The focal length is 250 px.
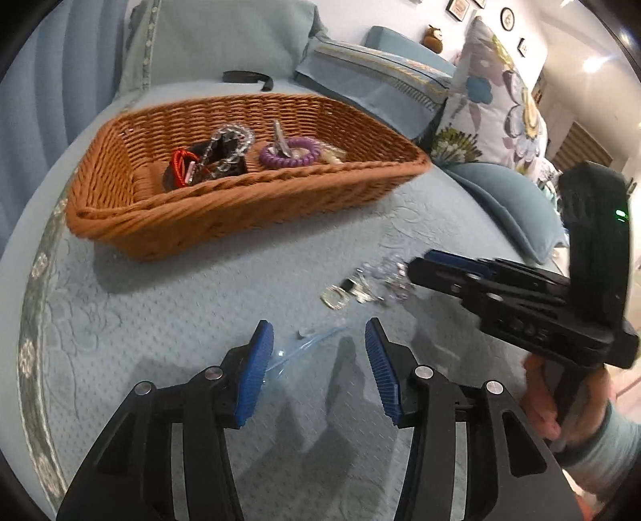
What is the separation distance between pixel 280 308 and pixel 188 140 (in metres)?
0.206

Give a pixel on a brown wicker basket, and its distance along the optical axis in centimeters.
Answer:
(224, 225), 14.5 centimeters

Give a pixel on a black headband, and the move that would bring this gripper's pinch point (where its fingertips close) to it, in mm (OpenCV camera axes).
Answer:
(248, 78), offset (-260, -710, 545)

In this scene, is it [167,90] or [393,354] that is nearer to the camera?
[393,354]

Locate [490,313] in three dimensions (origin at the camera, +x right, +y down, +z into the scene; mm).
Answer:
(83, 23, 98)

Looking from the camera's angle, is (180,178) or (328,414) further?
(180,178)

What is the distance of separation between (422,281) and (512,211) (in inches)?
13.85

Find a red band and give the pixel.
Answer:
(182, 166)

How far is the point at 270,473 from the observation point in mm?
84

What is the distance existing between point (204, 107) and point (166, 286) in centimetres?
19.6

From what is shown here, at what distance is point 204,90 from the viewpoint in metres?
0.503

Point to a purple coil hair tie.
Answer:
(291,154)

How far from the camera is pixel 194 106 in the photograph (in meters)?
0.194

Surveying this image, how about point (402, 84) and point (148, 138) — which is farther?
point (402, 84)

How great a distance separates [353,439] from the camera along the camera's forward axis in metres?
0.105

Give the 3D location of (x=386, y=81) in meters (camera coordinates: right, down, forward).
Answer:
(0.175, -0.494, 0.510)

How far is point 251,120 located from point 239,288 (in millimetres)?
206

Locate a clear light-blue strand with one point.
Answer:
[309,345]

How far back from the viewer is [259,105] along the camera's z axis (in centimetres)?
23.5

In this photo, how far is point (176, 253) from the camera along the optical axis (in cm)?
14.6

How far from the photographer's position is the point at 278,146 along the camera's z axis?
8.00 inches

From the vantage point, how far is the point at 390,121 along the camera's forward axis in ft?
1.680
